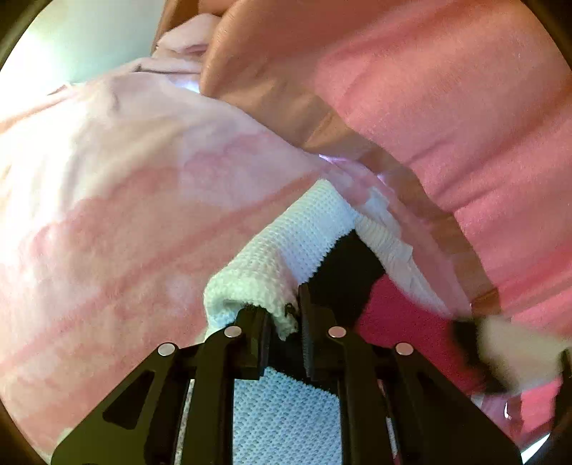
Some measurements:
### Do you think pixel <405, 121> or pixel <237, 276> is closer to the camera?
pixel <237, 276>

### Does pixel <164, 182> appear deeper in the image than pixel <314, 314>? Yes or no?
yes

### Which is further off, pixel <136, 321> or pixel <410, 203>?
pixel <410, 203>

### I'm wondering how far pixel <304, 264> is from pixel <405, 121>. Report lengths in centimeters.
19.6 cm

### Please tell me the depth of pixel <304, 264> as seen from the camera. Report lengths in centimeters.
13.9 cm

